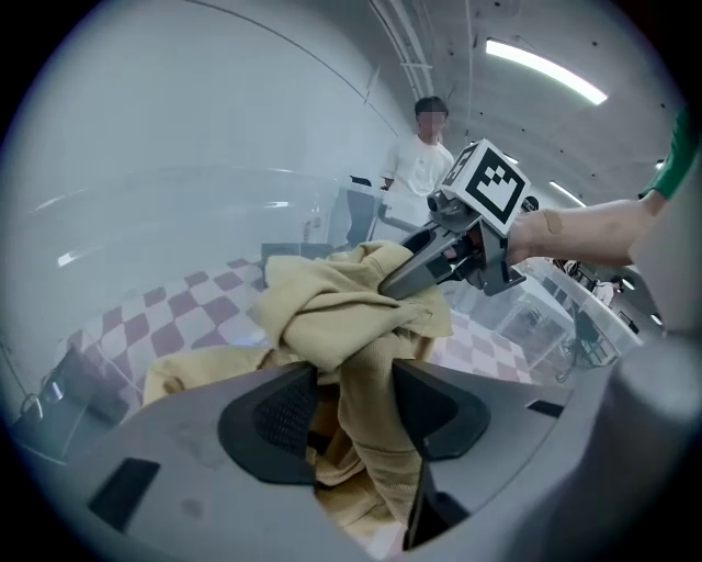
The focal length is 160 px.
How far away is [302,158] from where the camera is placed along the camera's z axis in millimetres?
1298

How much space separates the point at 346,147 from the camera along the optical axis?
5.422 ft

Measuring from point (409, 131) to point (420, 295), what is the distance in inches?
163.56

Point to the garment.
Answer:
(329, 312)

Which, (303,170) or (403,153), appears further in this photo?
(303,170)

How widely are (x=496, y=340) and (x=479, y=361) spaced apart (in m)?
0.149

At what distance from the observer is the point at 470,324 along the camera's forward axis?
483mm

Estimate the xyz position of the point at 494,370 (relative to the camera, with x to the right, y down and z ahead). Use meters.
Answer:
(0.385, 0.249, 0.340)

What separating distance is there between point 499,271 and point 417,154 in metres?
1.078

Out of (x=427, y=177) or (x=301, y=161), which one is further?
(x=301, y=161)

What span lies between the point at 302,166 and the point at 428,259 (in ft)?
5.508

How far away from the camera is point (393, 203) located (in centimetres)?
31.8

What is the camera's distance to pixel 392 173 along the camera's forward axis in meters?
0.966

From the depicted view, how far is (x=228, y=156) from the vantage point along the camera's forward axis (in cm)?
79.5

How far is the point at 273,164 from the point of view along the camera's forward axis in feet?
3.643

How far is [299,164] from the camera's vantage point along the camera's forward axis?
131.0cm

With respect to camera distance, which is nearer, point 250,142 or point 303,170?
point 250,142

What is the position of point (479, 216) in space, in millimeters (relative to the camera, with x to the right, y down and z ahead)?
(114, -57, 123)
